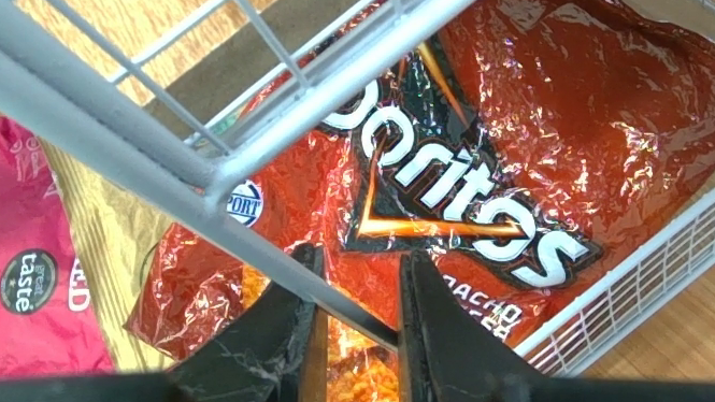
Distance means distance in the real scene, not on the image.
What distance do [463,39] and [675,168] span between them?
9.3 centimetres

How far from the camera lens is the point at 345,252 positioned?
26.4 centimetres

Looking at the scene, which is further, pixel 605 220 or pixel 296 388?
pixel 605 220

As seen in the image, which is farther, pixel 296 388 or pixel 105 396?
pixel 296 388

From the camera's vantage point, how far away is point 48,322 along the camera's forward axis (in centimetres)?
34.1

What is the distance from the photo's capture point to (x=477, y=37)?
0.892 ft

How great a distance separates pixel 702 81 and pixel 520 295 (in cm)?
10.7

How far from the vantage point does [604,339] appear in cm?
27.1

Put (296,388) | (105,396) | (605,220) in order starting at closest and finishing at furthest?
1. (105,396)
2. (296,388)
3. (605,220)

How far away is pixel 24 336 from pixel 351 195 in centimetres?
19.1

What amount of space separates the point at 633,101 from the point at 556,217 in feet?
0.18

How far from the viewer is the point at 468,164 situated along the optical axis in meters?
0.26

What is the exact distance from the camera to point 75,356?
0.34 m

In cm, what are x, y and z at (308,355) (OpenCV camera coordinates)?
(-0.7, 2.1, 9.3)

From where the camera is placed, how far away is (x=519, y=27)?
0.889ft

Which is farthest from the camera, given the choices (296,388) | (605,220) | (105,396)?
(605,220)

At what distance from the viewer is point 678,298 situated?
0.28 meters

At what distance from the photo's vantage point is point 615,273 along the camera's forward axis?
215 millimetres

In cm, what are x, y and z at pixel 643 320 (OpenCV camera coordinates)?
(11.6, 4.8, 27.9)

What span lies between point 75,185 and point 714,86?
30.3 centimetres

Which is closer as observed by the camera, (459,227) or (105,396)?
(105,396)

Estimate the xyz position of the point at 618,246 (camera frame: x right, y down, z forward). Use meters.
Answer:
(0.093, 0.016, 0.244)
